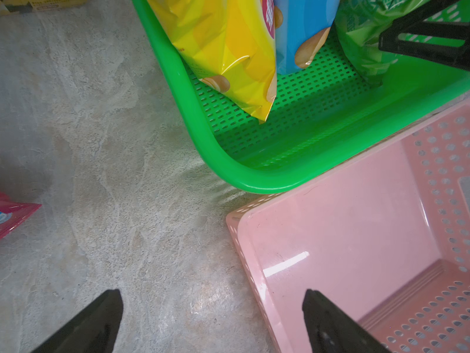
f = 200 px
[request] From the jaws, how far left or right is the pink basket at <376, 236> in m? Tell me briefly.
[reply] Something like 0.239 metres to the right.
[request] Along the gripper's pointing direction, how far is the fingertip plane from the pink basket at <376, 236> in m? Tell me briefly.
[reply] Around 0.163 metres to go.
